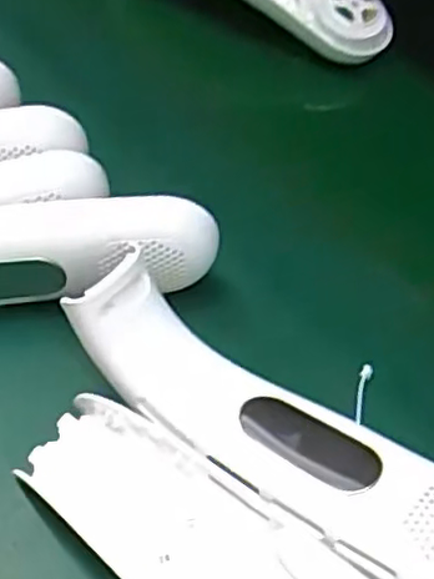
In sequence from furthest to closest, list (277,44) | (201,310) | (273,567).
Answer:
1. (277,44)
2. (201,310)
3. (273,567)

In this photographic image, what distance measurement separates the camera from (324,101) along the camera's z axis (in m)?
0.514

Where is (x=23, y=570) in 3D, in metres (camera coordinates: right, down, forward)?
(-0.074, 0.108, 0.282)

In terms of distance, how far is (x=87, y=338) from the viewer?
304mm

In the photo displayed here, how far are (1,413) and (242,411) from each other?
103 mm

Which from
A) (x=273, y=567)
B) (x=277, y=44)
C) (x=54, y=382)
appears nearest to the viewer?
(x=273, y=567)

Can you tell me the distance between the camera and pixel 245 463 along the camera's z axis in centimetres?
29.7

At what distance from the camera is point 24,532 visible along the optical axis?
0.290 meters

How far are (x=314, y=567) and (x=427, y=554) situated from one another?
4.1 cm

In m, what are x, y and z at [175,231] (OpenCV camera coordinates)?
(-0.018, -0.024, 0.340)

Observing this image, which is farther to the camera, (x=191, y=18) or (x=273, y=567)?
(x=191, y=18)

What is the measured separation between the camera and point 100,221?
1.107 feet

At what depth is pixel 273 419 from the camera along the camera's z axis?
1.013ft

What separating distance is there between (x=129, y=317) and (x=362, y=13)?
27.7 cm

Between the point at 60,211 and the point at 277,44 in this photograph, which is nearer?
the point at 60,211

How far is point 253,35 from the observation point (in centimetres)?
51.2

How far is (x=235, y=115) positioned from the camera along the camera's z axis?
20.75 inches

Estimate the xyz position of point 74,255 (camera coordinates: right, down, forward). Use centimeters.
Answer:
(-6.3, -1.5, 34.0)

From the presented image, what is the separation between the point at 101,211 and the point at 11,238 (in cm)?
4.1

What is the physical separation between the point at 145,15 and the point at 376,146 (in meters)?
0.179

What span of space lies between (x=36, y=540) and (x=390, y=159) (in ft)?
0.943

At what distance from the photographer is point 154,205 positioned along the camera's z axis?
338mm

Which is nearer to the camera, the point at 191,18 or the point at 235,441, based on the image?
the point at 235,441
